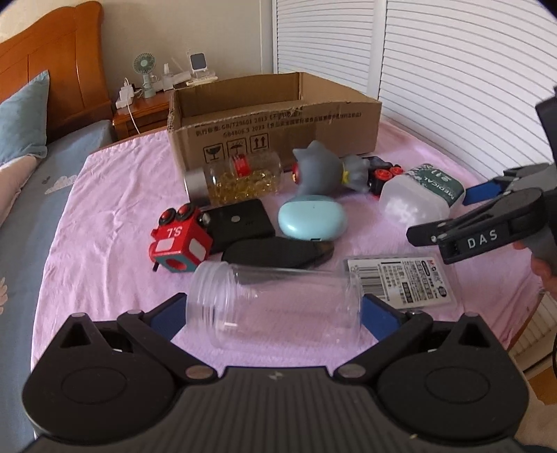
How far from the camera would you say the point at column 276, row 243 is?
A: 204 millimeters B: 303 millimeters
A: 204 millimeters
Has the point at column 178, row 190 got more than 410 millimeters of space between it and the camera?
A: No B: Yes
A: No
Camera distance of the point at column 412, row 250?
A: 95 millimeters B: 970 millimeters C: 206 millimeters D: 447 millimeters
C: 206 millimeters
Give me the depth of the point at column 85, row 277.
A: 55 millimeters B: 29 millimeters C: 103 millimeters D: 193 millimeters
D: 193 millimeters
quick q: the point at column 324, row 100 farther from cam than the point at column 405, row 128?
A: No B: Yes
A: No
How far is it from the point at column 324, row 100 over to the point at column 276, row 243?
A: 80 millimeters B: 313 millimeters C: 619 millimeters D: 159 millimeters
B: 313 millimeters
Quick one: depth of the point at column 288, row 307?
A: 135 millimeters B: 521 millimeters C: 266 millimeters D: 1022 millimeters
A: 135 millimeters
